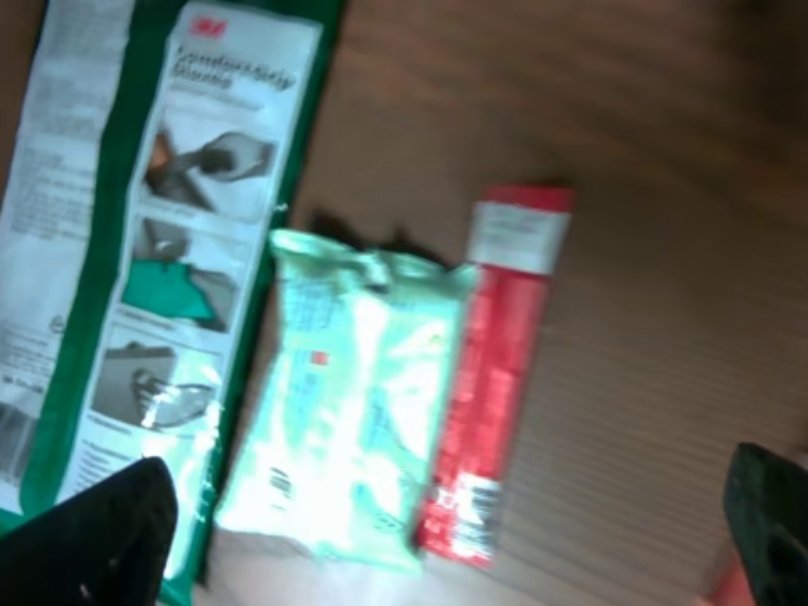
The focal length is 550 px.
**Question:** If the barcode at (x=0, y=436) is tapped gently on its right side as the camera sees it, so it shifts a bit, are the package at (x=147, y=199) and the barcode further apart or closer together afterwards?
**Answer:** further apart

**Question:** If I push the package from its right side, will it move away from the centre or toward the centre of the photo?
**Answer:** away from the centre

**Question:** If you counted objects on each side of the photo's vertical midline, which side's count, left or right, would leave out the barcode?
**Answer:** right

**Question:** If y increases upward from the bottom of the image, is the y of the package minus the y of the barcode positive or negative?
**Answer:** positive

